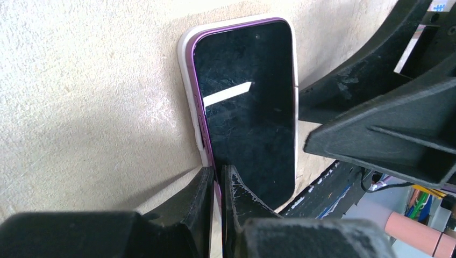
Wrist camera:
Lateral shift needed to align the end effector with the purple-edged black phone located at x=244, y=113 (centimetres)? right: 1.6 cm
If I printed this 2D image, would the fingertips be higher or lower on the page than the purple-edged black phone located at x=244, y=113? lower
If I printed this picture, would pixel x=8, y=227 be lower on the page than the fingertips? yes
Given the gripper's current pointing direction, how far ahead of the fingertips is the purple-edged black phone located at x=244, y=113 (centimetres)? 2.3 cm
